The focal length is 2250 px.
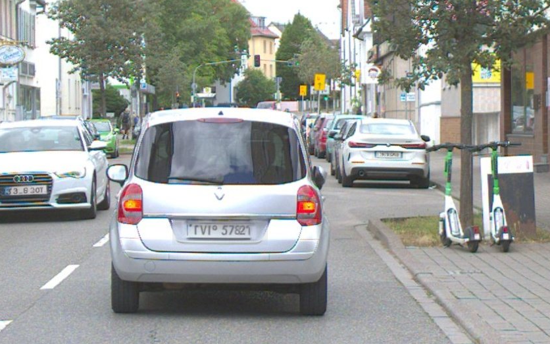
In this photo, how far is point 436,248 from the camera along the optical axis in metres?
25.5

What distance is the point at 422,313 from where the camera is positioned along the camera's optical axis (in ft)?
58.3

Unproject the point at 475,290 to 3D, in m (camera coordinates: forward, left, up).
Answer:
(19.86, -1.76, -1.03)

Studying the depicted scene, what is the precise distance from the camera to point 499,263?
950 inches

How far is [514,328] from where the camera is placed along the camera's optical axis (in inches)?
636

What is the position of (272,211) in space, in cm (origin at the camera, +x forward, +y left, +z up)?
(1628, 2, -28)

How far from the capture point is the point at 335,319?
54.6ft

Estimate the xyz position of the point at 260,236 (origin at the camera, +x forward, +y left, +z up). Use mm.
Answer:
(16270, 101, -460)

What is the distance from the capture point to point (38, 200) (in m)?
32.3

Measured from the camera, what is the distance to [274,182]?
16282 mm

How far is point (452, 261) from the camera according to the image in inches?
922

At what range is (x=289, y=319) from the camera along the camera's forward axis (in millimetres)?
16964
